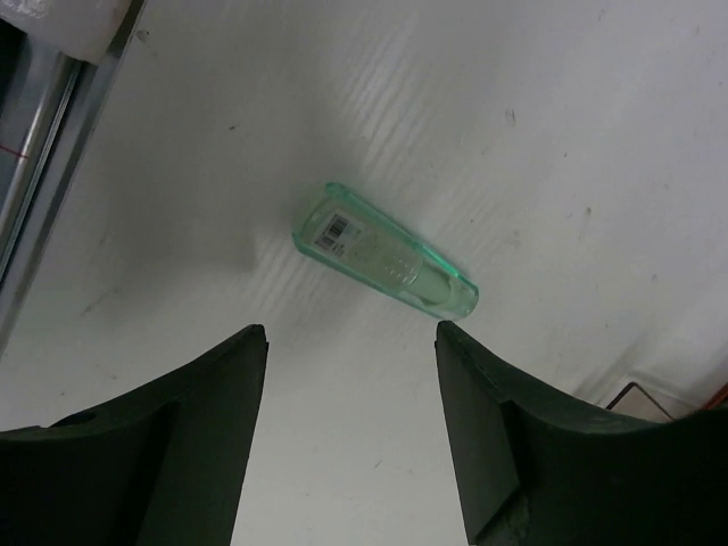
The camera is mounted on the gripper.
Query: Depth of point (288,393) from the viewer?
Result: approx. 8.1 in
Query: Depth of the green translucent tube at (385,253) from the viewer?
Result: approx. 6.6 in
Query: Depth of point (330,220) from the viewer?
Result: approx. 6.2 in
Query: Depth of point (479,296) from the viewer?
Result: approx. 7.9 in
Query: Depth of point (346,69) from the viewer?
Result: approx. 5.7 in
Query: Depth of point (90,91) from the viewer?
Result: approx. 5.2 in
